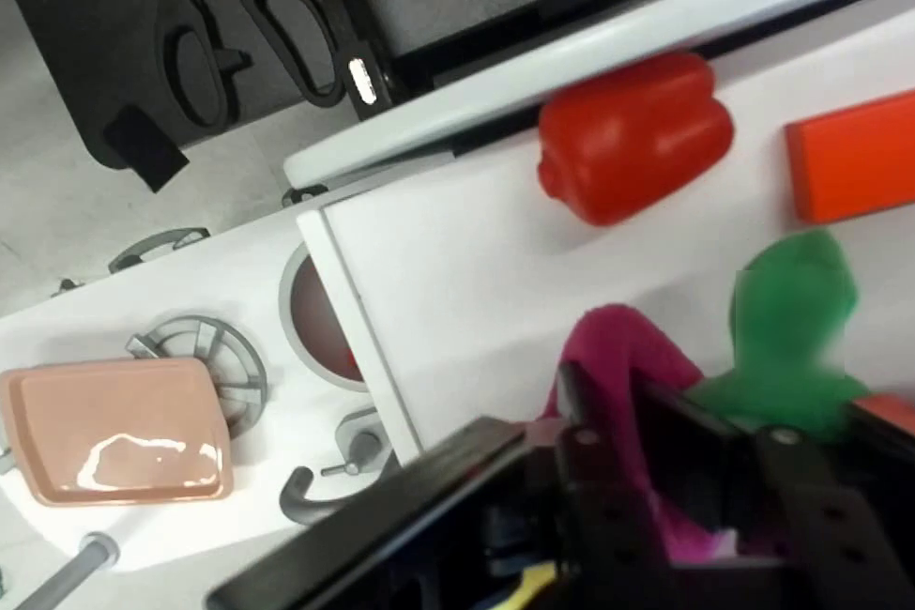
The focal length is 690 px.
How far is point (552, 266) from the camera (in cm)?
21.8
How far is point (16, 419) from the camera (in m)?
0.68
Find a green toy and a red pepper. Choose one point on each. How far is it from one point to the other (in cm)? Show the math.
Green toy: pixel (796, 289), depth ≈ 15.6 cm
Red pepper: pixel (637, 129), depth ≈ 17.0 cm
Difference in the image plane ≈ 5.2 cm
Depth difference = 17.0 − 15.6 = 1.4 cm
Straight-line distance = √(difference in the image plane² + depth difference²) = √(5.2² + 1.4²) = 5.4 cm
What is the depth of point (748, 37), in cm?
19.8
